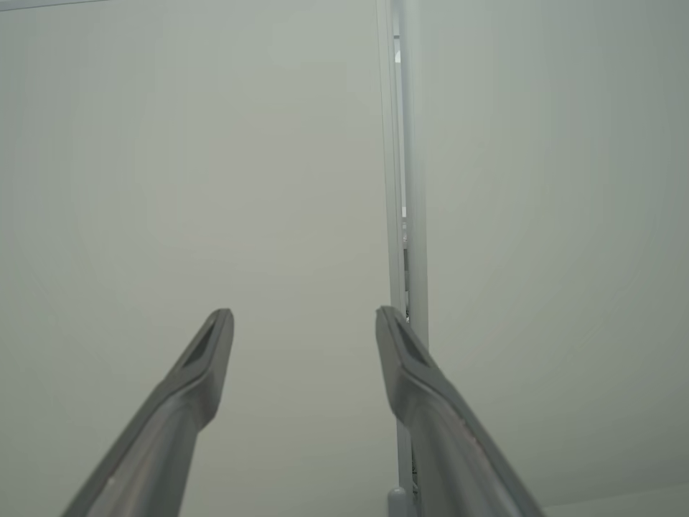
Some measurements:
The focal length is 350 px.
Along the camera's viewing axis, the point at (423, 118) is 25.7 in out.
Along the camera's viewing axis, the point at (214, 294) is 25.0 in out.
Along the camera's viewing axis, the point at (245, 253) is 25.3 in out.
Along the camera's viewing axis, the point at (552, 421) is 30.8 in out.
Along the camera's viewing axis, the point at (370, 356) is 28.1 in out.
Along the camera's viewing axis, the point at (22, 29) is 20.2 in out.
